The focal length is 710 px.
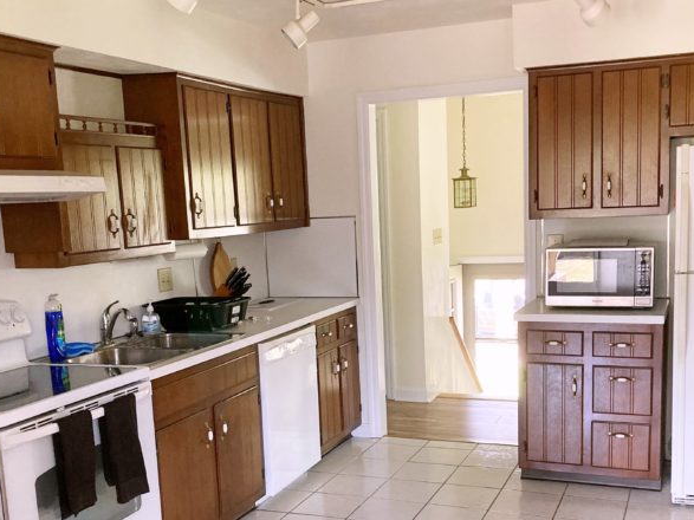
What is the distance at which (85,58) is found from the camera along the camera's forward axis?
2.99m

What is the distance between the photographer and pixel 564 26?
359cm

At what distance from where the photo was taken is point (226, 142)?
148 inches

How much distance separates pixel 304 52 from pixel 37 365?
8.29 ft

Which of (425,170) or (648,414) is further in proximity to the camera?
(425,170)

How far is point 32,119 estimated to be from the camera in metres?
2.65

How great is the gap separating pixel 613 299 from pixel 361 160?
170 centimetres

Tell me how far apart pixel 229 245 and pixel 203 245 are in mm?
443

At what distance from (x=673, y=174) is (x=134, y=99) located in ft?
9.16

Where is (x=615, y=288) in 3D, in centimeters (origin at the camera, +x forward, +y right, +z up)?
(357, 136, -15)

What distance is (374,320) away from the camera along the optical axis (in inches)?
177

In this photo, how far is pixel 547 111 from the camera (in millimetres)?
3717

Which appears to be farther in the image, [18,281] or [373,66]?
[373,66]

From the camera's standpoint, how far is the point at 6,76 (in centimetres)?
256

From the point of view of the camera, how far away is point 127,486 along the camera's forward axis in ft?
8.46

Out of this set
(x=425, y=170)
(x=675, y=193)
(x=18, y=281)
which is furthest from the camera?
(x=425, y=170)

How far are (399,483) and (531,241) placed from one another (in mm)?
1548

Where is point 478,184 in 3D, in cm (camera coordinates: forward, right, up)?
(756, 140, 80)

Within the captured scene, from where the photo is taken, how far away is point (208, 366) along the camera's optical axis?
3.10 m

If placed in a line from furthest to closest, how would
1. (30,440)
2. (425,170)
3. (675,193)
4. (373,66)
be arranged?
(425,170)
(373,66)
(675,193)
(30,440)

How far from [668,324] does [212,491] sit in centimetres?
244

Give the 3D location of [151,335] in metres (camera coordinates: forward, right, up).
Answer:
(3.46, -0.95, -0.36)

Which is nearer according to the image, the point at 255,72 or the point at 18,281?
the point at 18,281
